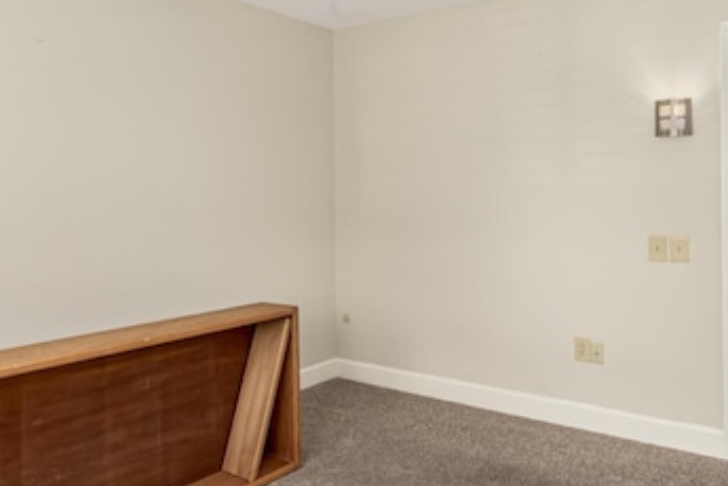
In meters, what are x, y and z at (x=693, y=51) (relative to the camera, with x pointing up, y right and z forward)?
(0.93, 1.60, 3.17)

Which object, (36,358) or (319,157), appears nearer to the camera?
(36,358)

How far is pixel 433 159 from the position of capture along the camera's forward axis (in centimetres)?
415

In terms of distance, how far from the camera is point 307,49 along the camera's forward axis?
4.37 meters

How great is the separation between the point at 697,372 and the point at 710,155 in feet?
3.47

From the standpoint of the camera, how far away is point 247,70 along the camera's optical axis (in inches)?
156

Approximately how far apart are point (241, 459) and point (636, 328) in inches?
80.2

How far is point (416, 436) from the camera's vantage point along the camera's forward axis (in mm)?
3607

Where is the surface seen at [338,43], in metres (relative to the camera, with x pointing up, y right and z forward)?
(1.37, -0.17, 4.55)

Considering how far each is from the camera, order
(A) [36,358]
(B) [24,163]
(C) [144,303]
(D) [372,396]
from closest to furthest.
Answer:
1. (A) [36,358]
2. (B) [24,163]
3. (C) [144,303]
4. (D) [372,396]

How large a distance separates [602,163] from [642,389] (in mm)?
1173

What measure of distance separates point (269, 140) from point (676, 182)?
2.33 m

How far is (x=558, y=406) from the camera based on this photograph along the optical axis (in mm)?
3761

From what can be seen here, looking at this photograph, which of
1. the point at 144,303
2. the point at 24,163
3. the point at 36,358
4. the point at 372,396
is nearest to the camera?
the point at 36,358

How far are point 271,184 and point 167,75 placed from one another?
953 millimetres

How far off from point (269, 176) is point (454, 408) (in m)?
1.78

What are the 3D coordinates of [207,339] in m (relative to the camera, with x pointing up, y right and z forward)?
(-0.42, -0.69, 3.06)

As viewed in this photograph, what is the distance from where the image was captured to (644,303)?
3.43m

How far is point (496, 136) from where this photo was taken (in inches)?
152

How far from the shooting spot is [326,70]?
4.53m

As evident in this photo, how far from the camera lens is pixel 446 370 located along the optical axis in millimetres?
4221

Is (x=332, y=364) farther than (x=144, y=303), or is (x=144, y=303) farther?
(x=332, y=364)

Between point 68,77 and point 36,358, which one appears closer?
point 36,358
